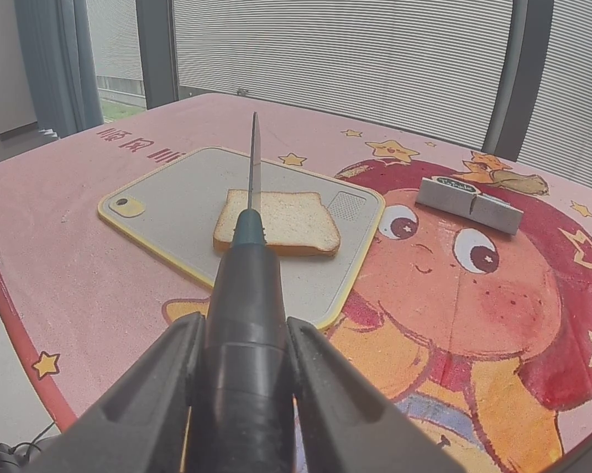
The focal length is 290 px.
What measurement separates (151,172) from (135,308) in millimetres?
189

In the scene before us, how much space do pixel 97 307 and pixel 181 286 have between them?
2.40 inches

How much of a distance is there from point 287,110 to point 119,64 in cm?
155.1

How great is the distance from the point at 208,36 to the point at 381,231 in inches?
48.53

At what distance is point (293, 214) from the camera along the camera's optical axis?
0.821ft

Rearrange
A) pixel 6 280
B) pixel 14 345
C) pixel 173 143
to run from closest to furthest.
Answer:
pixel 14 345 → pixel 6 280 → pixel 173 143

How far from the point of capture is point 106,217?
0.23 m

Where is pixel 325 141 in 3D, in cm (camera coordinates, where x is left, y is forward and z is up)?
(-4.8, 42.3, 14.3)

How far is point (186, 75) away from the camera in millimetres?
1209

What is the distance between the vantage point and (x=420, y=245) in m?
0.26

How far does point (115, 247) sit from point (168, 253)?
0.169 feet

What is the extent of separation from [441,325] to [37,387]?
255 mm

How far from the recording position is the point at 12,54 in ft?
5.09

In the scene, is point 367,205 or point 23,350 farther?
point 367,205

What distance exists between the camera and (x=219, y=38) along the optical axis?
1.00m

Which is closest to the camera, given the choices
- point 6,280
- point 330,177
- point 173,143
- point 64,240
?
point 6,280

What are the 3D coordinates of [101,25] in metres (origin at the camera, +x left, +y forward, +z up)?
(1.209, 1.215, 1.298)

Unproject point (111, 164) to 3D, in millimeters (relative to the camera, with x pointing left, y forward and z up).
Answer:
(242, 319, 87)

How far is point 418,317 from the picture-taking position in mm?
197

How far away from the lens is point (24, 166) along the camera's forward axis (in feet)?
0.97

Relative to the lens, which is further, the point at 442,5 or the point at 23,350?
the point at 442,5

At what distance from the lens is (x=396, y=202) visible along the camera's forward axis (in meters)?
0.31
